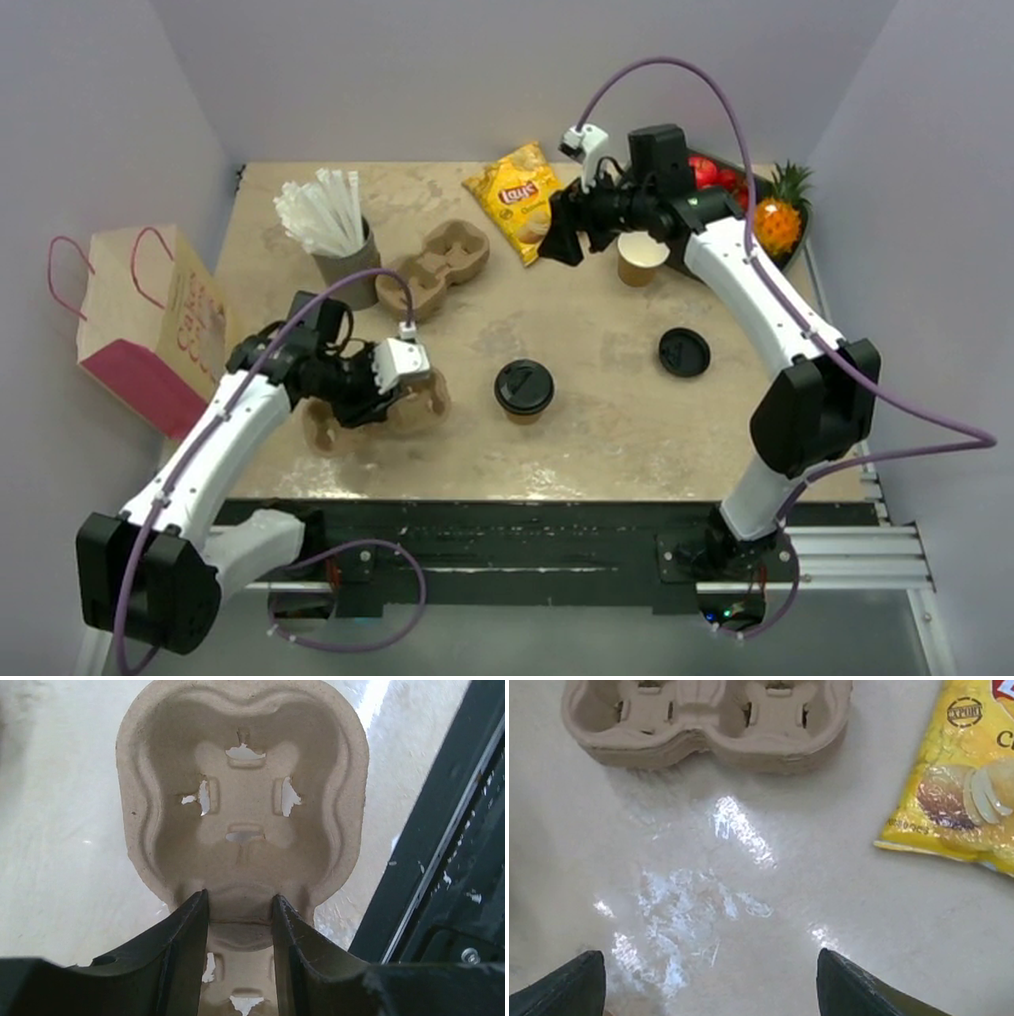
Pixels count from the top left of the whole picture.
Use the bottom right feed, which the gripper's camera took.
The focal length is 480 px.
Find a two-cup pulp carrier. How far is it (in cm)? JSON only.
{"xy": [707, 692], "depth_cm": 34.5}
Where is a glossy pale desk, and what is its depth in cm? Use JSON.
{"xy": [680, 884], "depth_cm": 40.4}
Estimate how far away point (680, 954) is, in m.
0.396
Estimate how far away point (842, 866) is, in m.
0.378
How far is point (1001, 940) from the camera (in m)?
0.347
